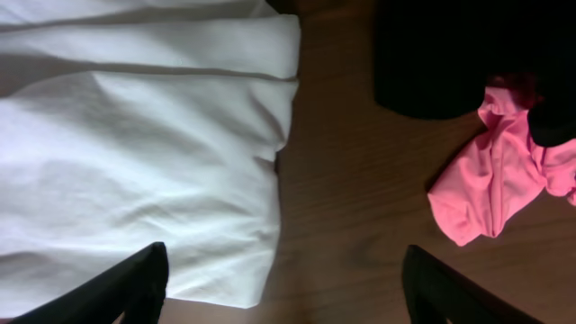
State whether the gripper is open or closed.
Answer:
The gripper is open, with a wide gap between its dark fingers.
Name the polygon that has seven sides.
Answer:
A heptagon
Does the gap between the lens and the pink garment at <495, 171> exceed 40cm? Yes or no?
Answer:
No
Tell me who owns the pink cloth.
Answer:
Can't tell from the photo
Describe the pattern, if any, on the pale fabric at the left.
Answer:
Plain, with no printed pattern
